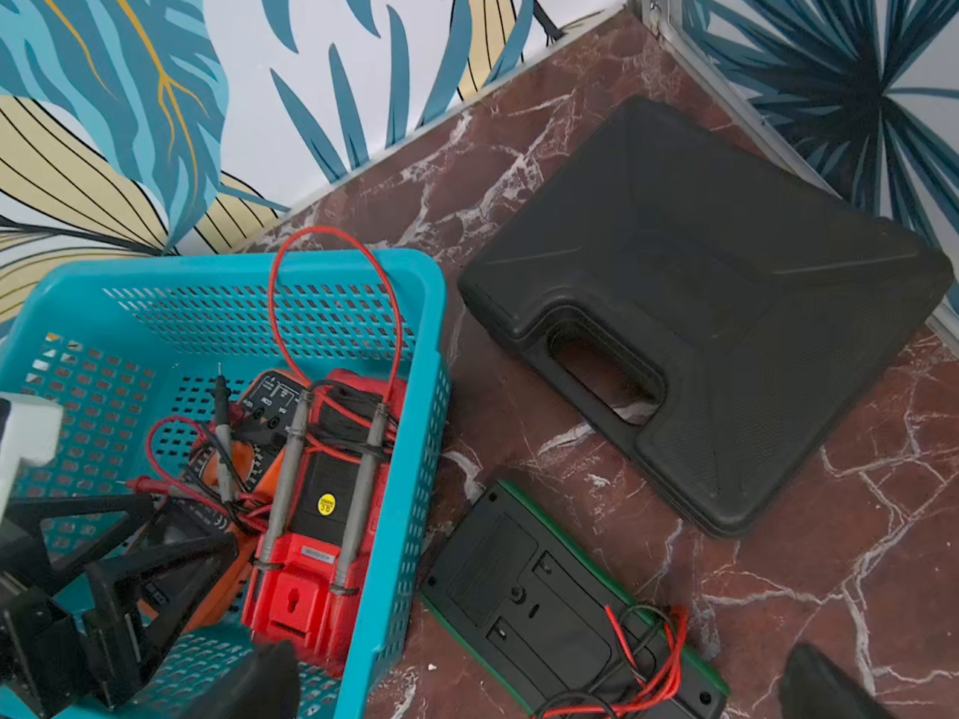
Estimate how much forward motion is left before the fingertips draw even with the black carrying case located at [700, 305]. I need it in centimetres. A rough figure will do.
22cm
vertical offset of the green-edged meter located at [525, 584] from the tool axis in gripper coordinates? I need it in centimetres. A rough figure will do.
15cm down
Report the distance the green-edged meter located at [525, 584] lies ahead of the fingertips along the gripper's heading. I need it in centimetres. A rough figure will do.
15cm
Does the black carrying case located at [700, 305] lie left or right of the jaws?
right
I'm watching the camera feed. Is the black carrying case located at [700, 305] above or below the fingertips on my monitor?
above
